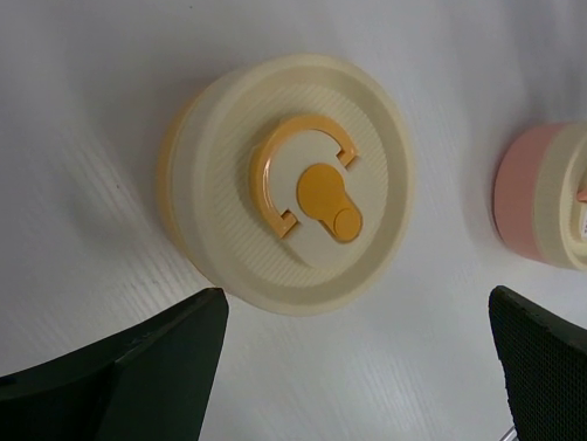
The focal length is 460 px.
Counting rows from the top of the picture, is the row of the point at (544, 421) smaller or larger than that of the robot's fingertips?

larger

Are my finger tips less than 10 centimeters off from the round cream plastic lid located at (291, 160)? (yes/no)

yes

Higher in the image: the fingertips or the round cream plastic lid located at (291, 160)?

the round cream plastic lid located at (291, 160)

